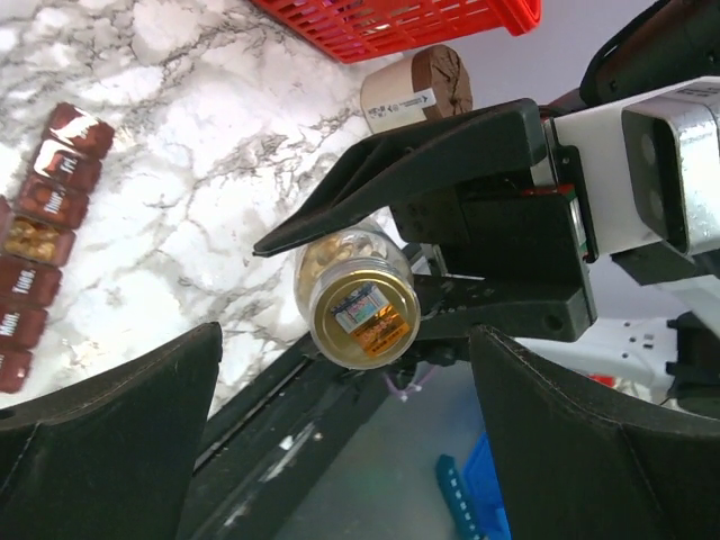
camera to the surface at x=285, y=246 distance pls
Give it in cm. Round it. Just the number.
19
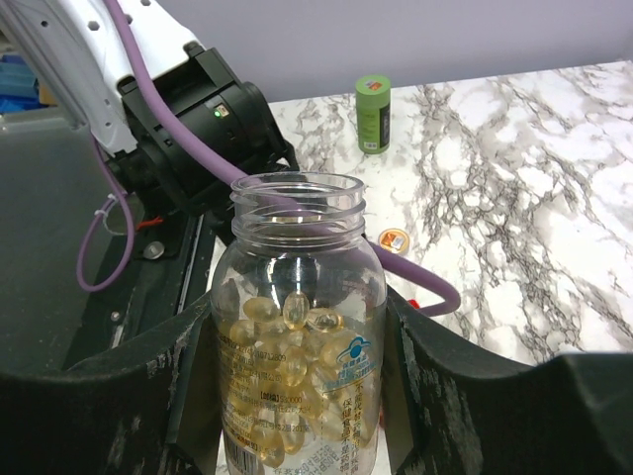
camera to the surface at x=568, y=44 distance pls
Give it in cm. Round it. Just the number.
69
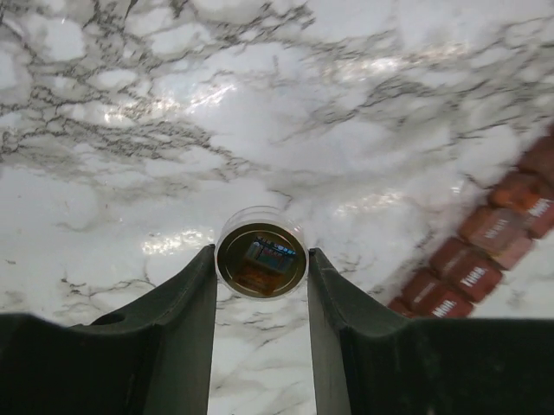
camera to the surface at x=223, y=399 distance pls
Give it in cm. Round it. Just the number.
26
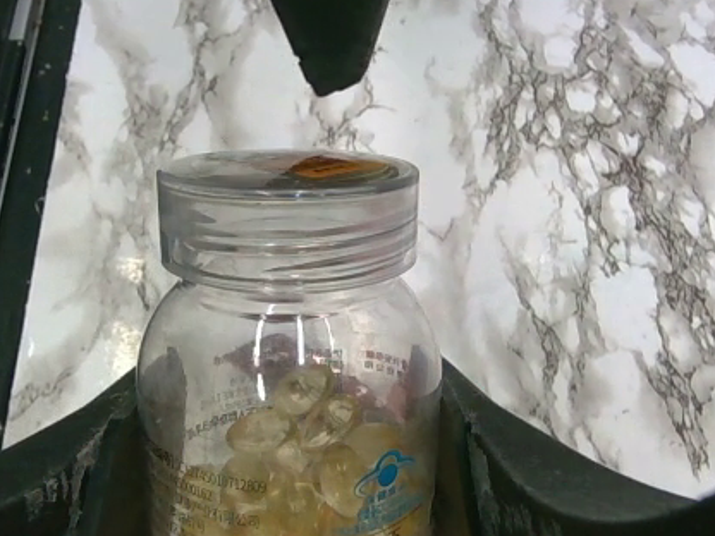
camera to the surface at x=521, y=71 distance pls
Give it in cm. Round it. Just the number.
49
